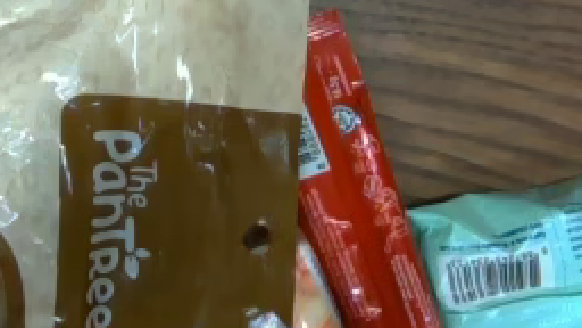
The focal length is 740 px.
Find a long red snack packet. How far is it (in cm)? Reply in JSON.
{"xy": [353, 212], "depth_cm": 20.1}
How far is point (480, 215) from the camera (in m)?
0.20
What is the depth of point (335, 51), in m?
0.20
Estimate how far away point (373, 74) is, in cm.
21.4
